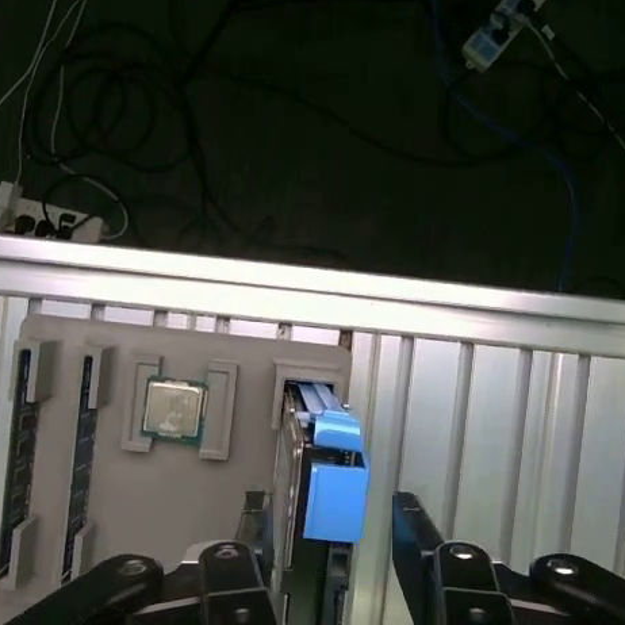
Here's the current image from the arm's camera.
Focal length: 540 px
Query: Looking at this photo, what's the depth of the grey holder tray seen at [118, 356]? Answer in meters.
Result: It's roughly 0.33 meters from the lens.
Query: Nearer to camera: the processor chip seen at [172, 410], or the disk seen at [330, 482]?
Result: the disk
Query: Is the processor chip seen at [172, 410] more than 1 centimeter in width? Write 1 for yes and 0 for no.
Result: 1
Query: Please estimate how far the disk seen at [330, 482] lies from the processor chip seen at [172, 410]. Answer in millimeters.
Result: It comes to 162 millimeters.
